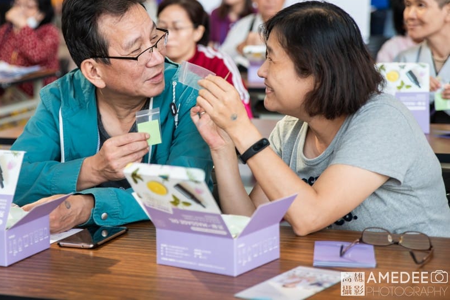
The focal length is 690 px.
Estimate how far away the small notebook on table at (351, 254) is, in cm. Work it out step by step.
Opposite edges: (313, 253), (375, 255)
True size ≈ 13.1 cm
Apparent size = √((375 − 313)² + (255 − 253)²) = 62 px
Depth = focal length × true size ÷ apparent size = 690 × 13.1 ÷ 62 = 145.8 cm
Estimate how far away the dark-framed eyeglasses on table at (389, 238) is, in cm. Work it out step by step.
Opposite edges: (341, 246), (432, 255)
True size ≈ 20.5 cm
Apparent size = √((432 − 341)² + (255 − 246)²) = 91 px
Depth = focal length × true size ÷ apparent size = 690 × 20.5 ÷ 91 = 155.4 cm
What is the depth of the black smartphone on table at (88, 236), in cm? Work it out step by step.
Opposite edges: (57, 244), (127, 229)
True size ≈ 17.1 cm
Apparent size = √((127 − 57)² + (244 − 229)²) = 72 px
Depth = focal length × true size ÷ apparent size = 690 × 17.1 ÷ 72 = 163.9 cm
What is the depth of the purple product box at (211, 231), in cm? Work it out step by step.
Opposite edges: (147, 209), (294, 197)
True size ≈ 30.0 cm
Apparent size = √((294 − 147)² + (209 − 197)²) = 147 px
Depth = focal length × true size ÷ apparent size = 690 × 30.0 ÷ 147 = 140.8 cm
